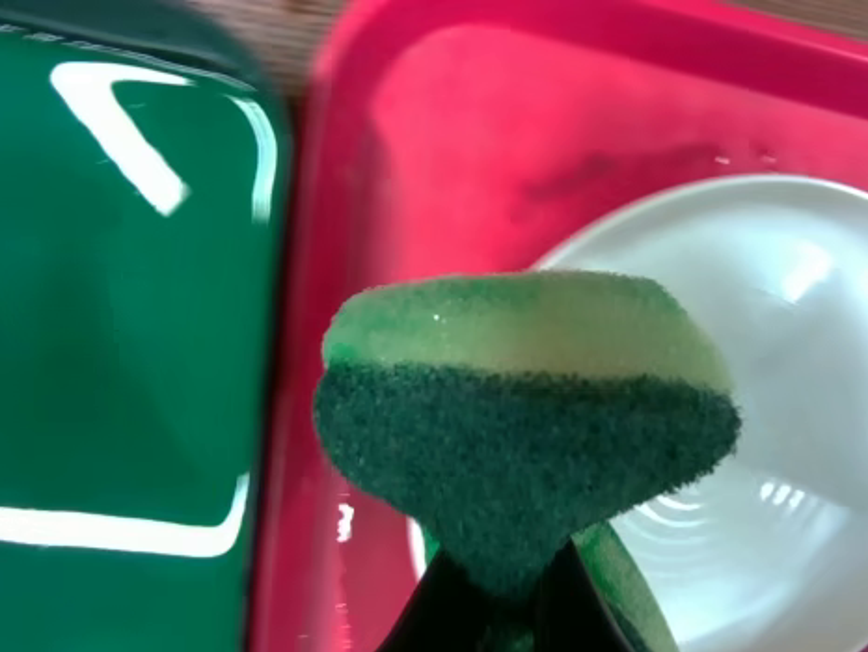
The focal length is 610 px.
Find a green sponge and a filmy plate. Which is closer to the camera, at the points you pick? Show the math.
Green sponge: pixel (524, 407), depth ≈ 6.9 cm
Filmy plate: pixel (827, 291), depth ≈ 19.3 cm
Comparison: 6.9 < 19.3
Answer: green sponge
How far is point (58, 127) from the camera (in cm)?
14.6
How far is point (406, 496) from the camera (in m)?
0.07
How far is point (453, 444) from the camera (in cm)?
7.0
